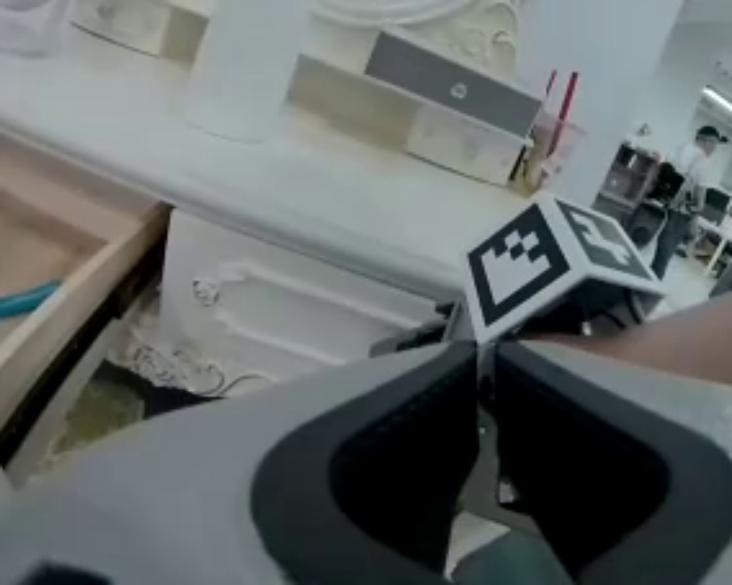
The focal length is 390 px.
3D distance between the point at 271,60 and the point at 222,261: 18.4 cm
the point at 222,14 distance to camera: 29.7 cm
depth at the point at 186,168: 29.7 cm
farther from viewpoint the point at 271,60 vs the point at 491,217: the point at 491,217
the point at 591,86 z-depth: 58.3 cm
est. distance the point at 591,86 to the point at 491,217: 43.1 cm
